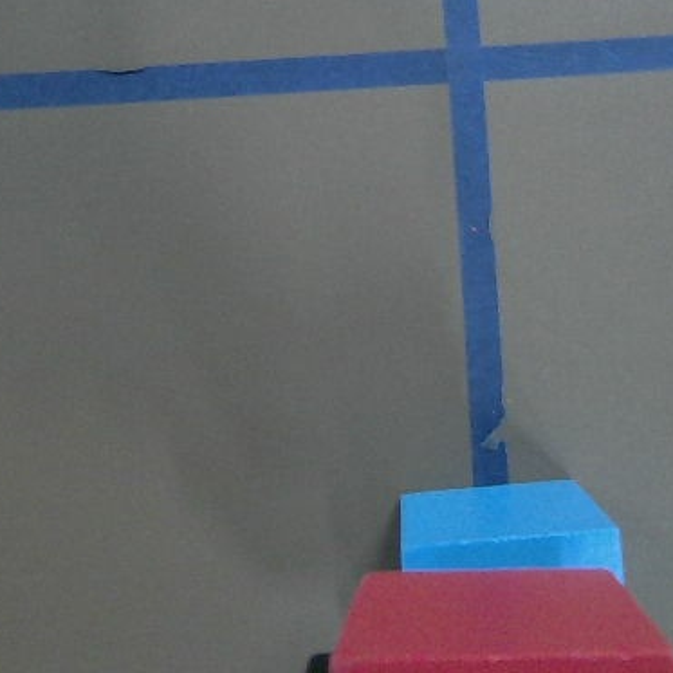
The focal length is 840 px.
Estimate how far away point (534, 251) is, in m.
0.236
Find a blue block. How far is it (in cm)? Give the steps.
Position in the image: (545, 524)
Edge pixels: (402, 520), (620, 532)
Size in the image = sqrt((620 - 402)^2 + (532 - 520)^2) = 218 px
True size ≈ 5.2 cm
Depth = focal length * true size / size in the image = 840 * 5.2 / 218 = 20.0 cm
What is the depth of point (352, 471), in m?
0.231
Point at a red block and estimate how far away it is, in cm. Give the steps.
Position in the image: (553, 619)
Edge pixels: (347, 620), (650, 620)
Size in the image = 650 - 347 = 303 px
True size ≈ 4.9 cm
Depth = focal length * true size / size in the image = 840 * 4.9 / 303 = 13.6 cm
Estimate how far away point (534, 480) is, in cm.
23.2
